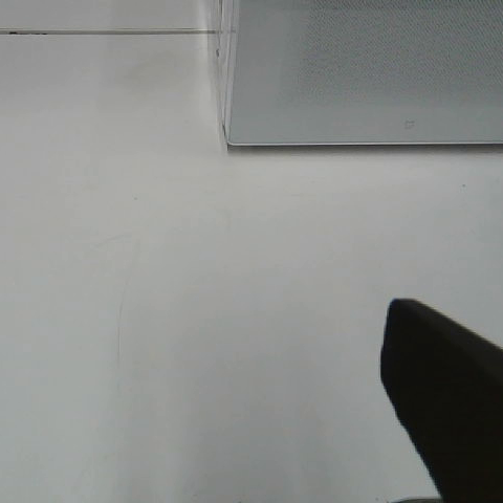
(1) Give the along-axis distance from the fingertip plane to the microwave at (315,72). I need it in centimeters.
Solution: 36.5 centimeters.
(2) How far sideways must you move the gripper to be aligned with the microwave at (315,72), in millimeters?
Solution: Right by 123 millimeters.
